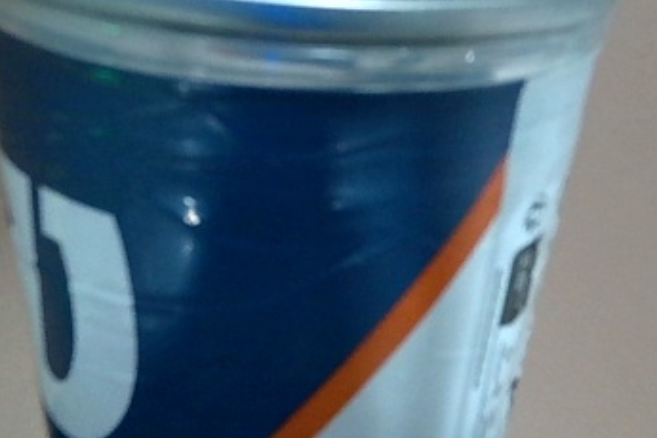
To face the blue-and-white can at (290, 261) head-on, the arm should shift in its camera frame up.
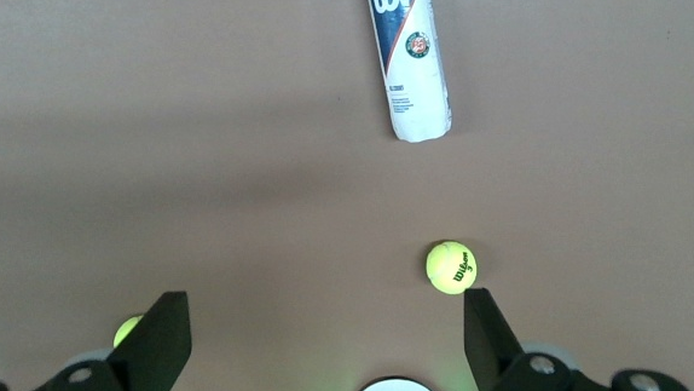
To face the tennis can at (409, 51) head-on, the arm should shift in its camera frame up.
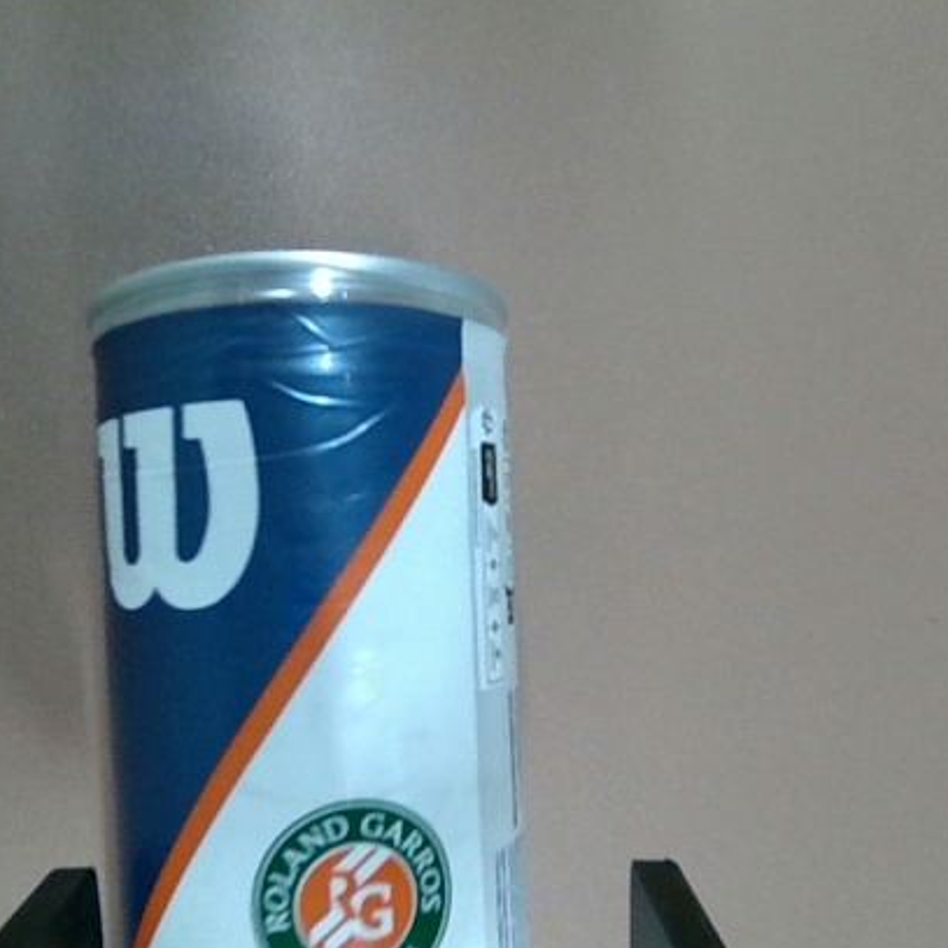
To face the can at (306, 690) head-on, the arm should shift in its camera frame up.
